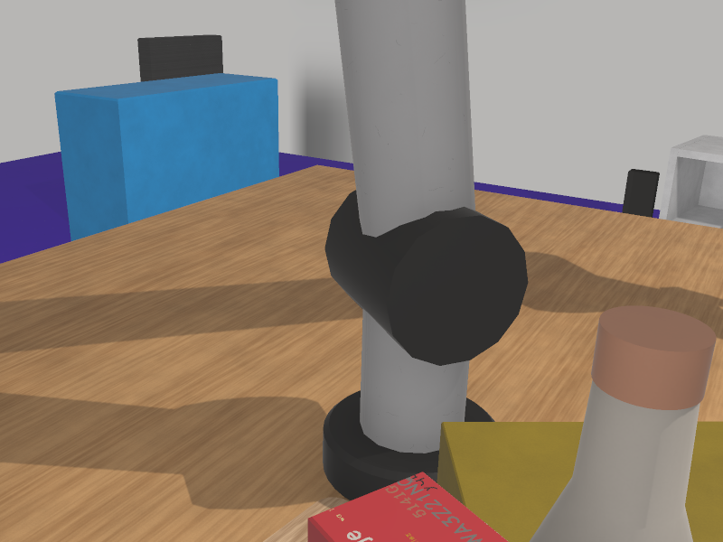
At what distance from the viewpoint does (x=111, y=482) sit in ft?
1.67

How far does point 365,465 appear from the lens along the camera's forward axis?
47.5 cm

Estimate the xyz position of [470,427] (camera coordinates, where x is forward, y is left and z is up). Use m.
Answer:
(0.400, -0.058, -0.084)

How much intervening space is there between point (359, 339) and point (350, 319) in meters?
0.05

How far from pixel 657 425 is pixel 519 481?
170 mm

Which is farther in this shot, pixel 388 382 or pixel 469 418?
pixel 469 418

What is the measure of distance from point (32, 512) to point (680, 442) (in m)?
0.42

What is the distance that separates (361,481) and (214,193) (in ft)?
3.98

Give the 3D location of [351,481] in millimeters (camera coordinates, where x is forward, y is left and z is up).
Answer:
(483, 7, -135)

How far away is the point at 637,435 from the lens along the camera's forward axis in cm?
20.1

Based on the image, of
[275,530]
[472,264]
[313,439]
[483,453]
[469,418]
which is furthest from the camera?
[313,439]

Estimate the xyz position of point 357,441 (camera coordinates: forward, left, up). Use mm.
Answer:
(498, 3, -113)

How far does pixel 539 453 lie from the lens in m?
0.38

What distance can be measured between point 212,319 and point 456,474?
0.45 metres

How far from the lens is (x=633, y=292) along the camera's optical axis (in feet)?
2.83

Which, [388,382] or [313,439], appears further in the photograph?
[313,439]

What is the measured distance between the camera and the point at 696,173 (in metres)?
1.73

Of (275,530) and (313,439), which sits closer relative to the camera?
(275,530)

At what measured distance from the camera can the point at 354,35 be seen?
1.312 ft

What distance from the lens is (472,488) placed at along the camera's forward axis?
351 millimetres

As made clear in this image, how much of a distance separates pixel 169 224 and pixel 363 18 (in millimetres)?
728

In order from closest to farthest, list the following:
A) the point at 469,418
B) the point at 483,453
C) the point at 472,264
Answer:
the point at 483,453
the point at 472,264
the point at 469,418

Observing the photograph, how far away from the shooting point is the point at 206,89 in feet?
5.00
